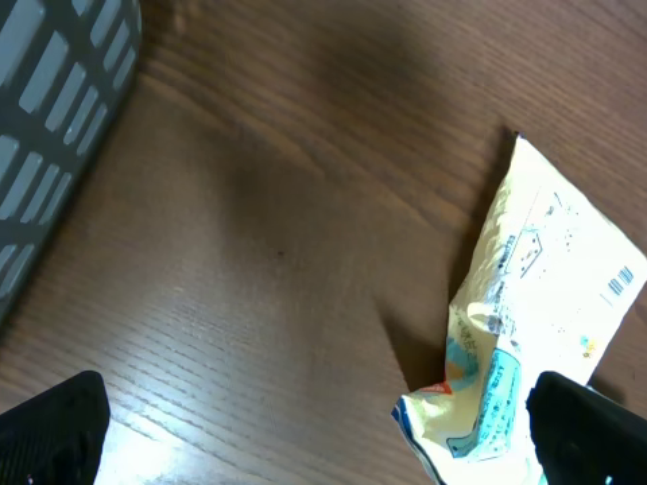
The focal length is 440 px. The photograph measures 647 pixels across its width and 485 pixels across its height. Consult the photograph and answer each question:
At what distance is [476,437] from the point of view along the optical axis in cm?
20.5

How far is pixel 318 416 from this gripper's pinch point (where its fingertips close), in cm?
18.5

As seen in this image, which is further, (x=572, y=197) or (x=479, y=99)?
(x=479, y=99)

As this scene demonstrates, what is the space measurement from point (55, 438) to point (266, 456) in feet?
0.665

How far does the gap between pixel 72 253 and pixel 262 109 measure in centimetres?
14.0

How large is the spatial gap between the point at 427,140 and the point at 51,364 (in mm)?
264

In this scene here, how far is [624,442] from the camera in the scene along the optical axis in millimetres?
67

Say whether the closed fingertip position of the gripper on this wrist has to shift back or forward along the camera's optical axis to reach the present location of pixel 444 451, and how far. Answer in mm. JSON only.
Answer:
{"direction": "forward", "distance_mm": 119}

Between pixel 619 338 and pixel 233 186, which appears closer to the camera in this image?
pixel 233 186

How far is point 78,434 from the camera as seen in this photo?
8.5cm

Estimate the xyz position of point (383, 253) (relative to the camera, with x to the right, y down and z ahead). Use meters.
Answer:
(0.038, 0.007, 0.279)

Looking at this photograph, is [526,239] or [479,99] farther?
[479,99]

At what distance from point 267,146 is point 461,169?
12.9 cm

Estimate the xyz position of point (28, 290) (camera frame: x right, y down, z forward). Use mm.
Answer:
(-165, 27, 239)

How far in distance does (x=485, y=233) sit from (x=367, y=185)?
0.078m

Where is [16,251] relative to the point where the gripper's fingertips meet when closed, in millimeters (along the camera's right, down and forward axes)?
(-127, -30, 87)

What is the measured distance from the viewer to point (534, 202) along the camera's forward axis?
9.85 inches

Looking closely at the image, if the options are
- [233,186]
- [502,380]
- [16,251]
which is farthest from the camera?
[233,186]

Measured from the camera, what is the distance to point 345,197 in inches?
10.90

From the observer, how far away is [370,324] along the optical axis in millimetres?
275

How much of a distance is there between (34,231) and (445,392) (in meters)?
0.209

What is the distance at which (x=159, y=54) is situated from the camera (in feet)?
0.852

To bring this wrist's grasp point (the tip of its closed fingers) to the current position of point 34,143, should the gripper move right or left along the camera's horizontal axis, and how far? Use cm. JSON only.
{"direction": "left", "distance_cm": 9.9}

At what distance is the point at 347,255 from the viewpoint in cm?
27.5

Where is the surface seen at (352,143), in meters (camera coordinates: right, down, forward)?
(0.018, -0.063, 0.280)

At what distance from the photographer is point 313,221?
0.272 m

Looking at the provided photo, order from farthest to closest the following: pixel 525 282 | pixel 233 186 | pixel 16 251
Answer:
1. pixel 233 186
2. pixel 525 282
3. pixel 16 251
